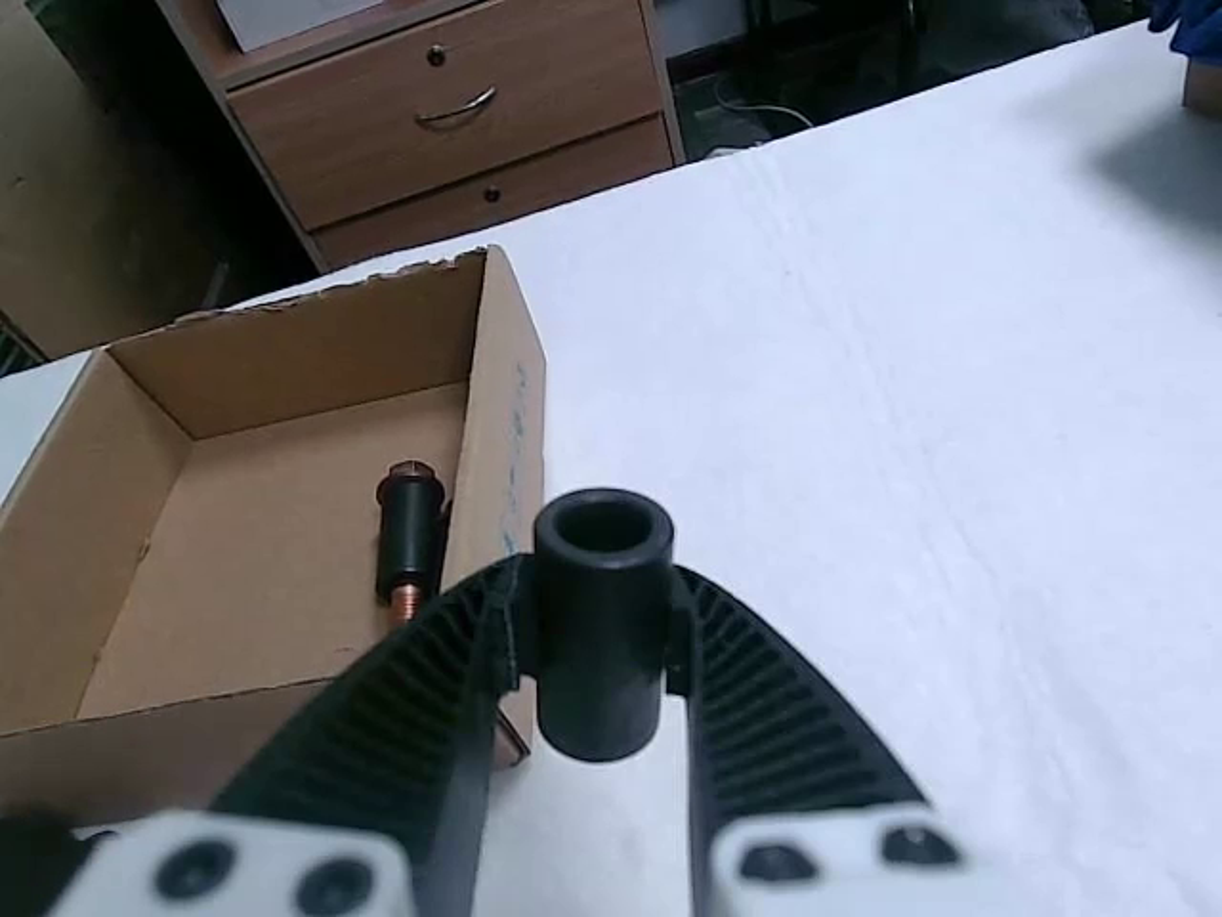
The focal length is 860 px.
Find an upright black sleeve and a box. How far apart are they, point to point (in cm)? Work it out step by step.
Upright black sleeve: pixel (606, 612), depth ~ 11.6 cm
Box: pixel (289, 518), depth ~ 28.3 cm
Gap in the image plane ~ 10.3 cm
Depth gap = 28.3 - 11.6 = 16.7 cm
Total distance = sqrt(gap in the image plane**2 + depth gap**2) = sqrt(10.3**2 + 16.7**2) = 19.6 cm
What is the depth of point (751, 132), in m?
1.298
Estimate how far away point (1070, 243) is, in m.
0.268
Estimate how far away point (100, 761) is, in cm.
21.0
